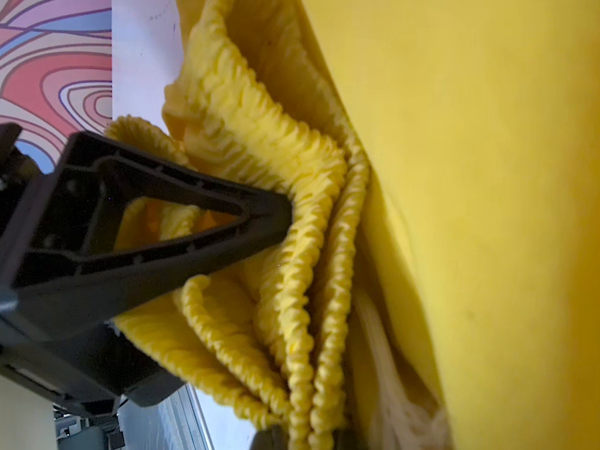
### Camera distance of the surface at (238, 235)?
12.3 cm

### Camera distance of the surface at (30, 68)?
60.3 cm

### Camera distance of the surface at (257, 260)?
12.8 cm

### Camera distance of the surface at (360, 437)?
9.3 cm

